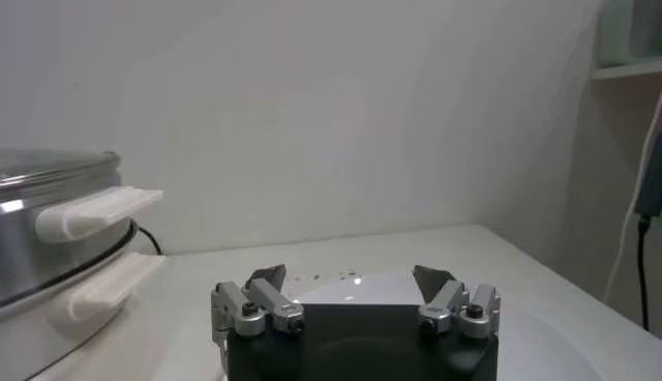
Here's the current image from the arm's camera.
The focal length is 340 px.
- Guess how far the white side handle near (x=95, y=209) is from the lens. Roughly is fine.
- Around 23 centimetres.
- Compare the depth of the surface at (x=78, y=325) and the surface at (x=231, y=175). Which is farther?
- The surface at (x=231, y=175) is further.
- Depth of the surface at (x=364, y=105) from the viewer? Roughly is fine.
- It's 62 centimetres away.
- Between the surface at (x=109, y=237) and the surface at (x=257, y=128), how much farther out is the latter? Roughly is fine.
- About 33 centimetres further away.
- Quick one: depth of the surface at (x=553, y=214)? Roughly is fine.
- 75 centimetres from the camera.
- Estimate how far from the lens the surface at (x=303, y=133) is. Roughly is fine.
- I'd estimate 62 centimetres.
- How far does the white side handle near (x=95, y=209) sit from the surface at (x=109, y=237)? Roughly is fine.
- Around 6 centimetres.
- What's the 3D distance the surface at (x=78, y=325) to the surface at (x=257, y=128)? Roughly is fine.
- It's about 42 centimetres.
